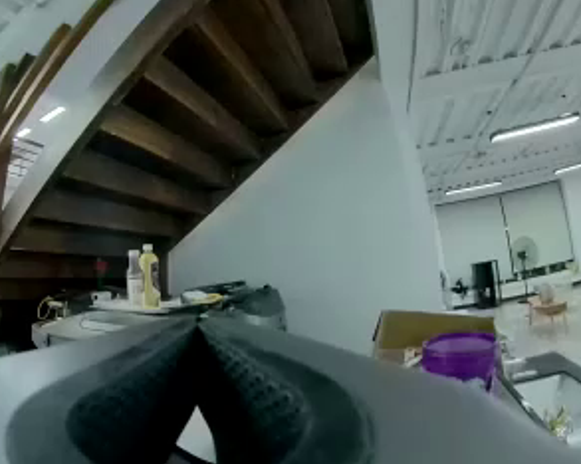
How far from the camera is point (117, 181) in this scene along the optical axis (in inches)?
52.98

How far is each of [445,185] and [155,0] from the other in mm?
5768

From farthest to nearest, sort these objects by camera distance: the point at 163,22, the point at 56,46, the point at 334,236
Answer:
the point at 334,236, the point at 56,46, the point at 163,22

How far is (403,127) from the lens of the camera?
87.71 inches

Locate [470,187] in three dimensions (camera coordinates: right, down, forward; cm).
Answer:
(351.1, -74.1, 568.7)

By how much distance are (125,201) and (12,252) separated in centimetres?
76.2

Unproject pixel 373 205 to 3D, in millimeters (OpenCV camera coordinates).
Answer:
(540, -163, 1990)

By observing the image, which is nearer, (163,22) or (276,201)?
(163,22)

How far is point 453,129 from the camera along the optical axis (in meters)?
3.80

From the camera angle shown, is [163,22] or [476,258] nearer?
[163,22]

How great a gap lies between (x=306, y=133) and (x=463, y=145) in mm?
3243

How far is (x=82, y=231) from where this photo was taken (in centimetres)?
156.5

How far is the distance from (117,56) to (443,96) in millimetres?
2647

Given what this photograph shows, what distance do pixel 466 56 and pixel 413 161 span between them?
1.07 meters

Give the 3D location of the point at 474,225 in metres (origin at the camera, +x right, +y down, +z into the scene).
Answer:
(3.918, -0.041, 6.308)

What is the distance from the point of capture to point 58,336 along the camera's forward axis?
759 mm

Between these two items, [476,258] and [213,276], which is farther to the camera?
[476,258]

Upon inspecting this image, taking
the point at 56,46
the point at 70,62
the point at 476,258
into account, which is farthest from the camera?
the point at 476,258

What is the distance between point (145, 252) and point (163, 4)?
96.0cm

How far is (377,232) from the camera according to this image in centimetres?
198.4

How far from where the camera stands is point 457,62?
2318 millimetres

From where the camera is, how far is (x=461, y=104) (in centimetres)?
310.5

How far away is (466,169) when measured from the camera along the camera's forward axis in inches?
197.31
